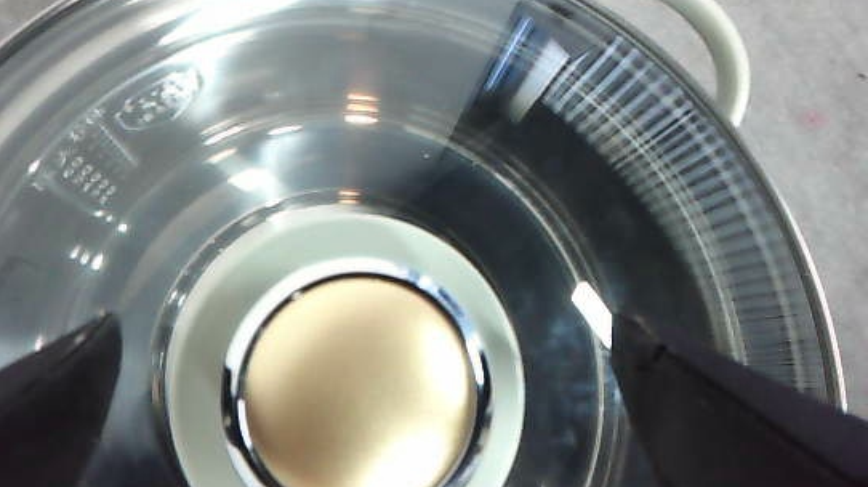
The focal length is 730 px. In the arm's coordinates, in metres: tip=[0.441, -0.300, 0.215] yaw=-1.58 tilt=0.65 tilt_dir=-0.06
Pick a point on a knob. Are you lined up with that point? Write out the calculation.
Knob: pixel (356, 396)
Going straight down, the gripper lands at: (371, 363)
Offset right in the picture ≈ -0.002 m
Offset up in the picture ≈ -0.005 m
Picture right, in the arm's axes = (cos(yaw), sin(yaw)) = (cos(-1.58), sin(-1.58)) = (-0.009, -1.000)
Picture up, in the arm's axes = (-sin(yaw), cos(yaw)) = (1.000, -0.009)
Move = offset right × picture right + offset up × picture up = -0.002 × (-0.009, -1.000) + (-0.005) × (1.000, -0.009) = (-0.005, 0.002) m
New position = tip + move = (0.441, -0.300) + (-0.005, 0.002) = (0.436, -0.298) m
Length of the move = √((-0.005)² + 0.002²) = 0.005 m
Lined up (within 0.02 m)? 0.005 < 0.02, so yes
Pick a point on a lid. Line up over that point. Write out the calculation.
Lid: pixel (325, 122)
Going straight down, the gripper lands at: (371, 363)
Offset right in the picture ≈ -0.011 m
Offset up in the picture ≈ 0.075 m
Picture right, in the arm's axes = (cos(yaw), sin(yaw)) = (cos(-1.58), sin(-1.58)) = (-0.009, -1.000)
Picture up, in the arm's axes = (-sin(yaw), cos(yaw)) = (1.000, -0.009)
Move = offset right × picture right + offset up × picture up = -0.011 × (-0.009, -1.000) + 0.075 × (1.000, -0.009) = (0.075, 0.010) m
New position = tip + move = (0.441, -0.300) + (0.075, 0.010) = (0.516, -0.290) m
Length of the move = √(0.075² + 0.010²) = 0.076 m
Already lined up (within 0.02 m)? 0.076 ≥ 0.02, so no
